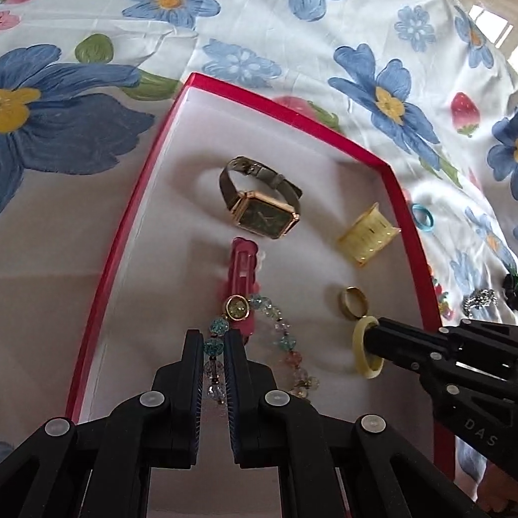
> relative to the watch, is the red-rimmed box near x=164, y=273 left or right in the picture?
left
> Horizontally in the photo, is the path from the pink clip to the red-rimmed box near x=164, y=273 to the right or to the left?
left
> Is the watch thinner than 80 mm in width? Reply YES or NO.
YES
